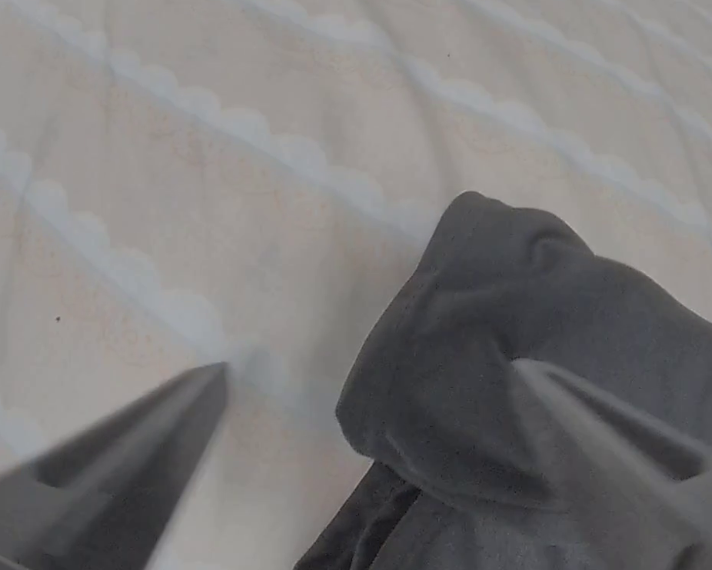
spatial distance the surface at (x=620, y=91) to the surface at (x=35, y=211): 0.308 metres
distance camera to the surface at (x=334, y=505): 0.135 metres
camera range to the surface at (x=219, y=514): 0.131 metres
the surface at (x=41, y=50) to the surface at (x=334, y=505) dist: 0.263 metres
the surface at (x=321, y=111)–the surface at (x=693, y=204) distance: 0.203 metres
